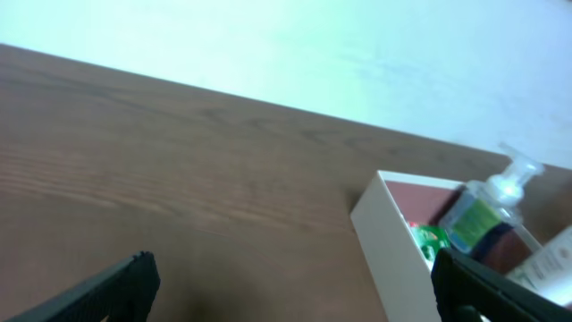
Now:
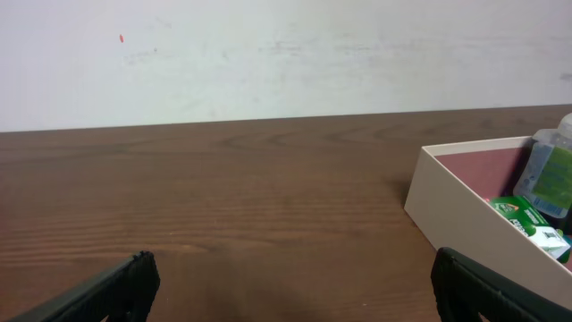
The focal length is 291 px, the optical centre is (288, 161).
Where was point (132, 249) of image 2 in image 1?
[104, 196]
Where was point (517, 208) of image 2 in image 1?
[435, 238]
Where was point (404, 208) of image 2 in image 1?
[350, 215]
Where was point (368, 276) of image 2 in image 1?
[304, 266]
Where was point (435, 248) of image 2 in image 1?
[365, 255]
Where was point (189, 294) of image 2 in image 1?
[151, 249]
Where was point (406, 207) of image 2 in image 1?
[351, 214]
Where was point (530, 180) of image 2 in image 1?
[453, 217]
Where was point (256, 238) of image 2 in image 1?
[218, 212]
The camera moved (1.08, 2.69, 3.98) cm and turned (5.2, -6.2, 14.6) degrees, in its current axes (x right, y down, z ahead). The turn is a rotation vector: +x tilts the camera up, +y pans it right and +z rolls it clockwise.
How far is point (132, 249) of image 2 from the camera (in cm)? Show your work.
Same point in image 1: (104, 196)
Lens distortion: small
Without the rotation = (104, 196) rotated by (-5.2, 6.2, -14.6) degrees = (159, 260)
Disparity in x = 159 − 132 = 27 px
Pixels from centre = 159 − 288 = -129 px
Depth = (focal length × move right − pixels from centre × move ahead) ÷ disparity = (291 × 1.08 − (-129) × 3.98) ÷ 27 = (314.28 − (-513.42)) ÷ 27 = 827.7 ÷ 27 = 30.7 cm
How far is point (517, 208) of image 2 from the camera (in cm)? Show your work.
Same point in image 1: (435, 238)
Lens distortion: small
Without the rotation = (435, 238) rotated by (-5.2, 6.2, -14.6) degrees = (501, 225)
Disparity in y = 225 − 208 = 17 px
Pixels from centre = 225 − 161 = 64 px
Depth = (focal length × move down − pixels from centre × move ahead) ÷ disparity = (291 × 2.69 − 64 × 3.98) ÷ 17 = (782.79 − 254.72) ÷ 17 = 528.07 ÷ 17 = 31.1 cm
